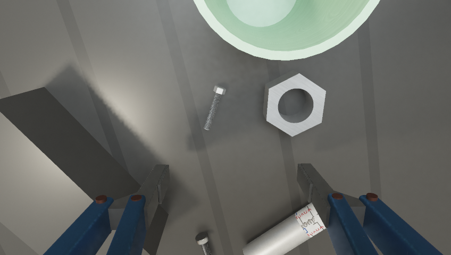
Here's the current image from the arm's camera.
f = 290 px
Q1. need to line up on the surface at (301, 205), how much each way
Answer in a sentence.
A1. The sideways and vertical offset from the gripper's axis to the surface at (301, 205) is 1.9 in to the right and 1.5 in down.

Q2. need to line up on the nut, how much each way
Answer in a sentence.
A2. The sideways and vertical offset from the gripper's axis to the nut is 1.8 in to the right and 1.3 in up.

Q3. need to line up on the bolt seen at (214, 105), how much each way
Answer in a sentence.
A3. The sideways and vertical offset from the gripper's axis to the bolt seen at (214, 105) is 0.4 in to the left and 1.3 in up.

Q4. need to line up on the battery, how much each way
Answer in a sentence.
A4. The sideways and vertical offset from the gripper's axis to the battery is 1.4 in to the right and 2.0 in down.

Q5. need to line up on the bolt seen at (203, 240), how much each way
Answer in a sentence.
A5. The sideways and vertical offset from the gripper's axis to the bolt seen at (203, 240) is 0.8 in to the left and 2.4 in down.

